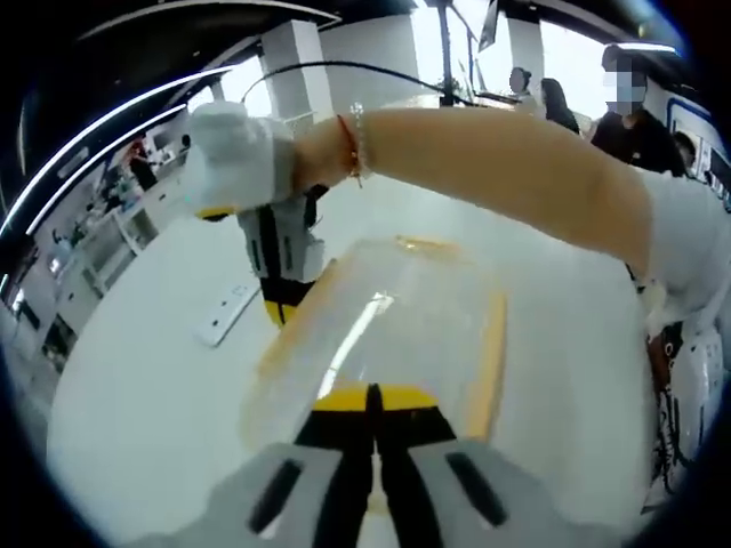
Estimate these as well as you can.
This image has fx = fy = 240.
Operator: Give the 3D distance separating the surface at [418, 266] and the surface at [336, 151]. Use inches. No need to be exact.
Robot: 7 inches
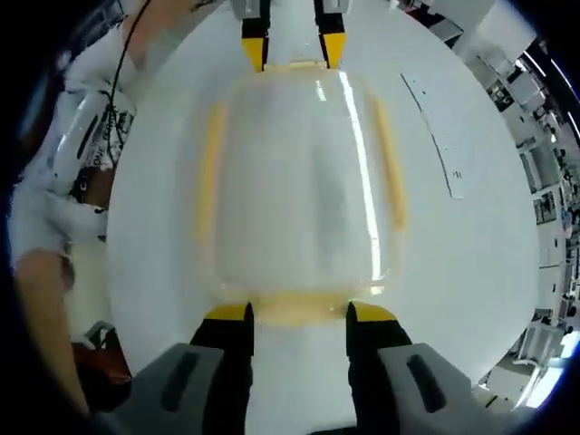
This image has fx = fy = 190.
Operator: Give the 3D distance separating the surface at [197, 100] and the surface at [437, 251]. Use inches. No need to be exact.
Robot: 17 inches
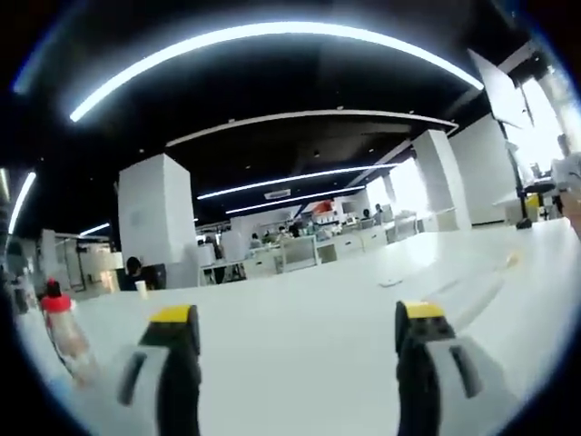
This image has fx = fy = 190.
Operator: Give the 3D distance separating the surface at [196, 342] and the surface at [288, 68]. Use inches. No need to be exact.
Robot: 101 inches
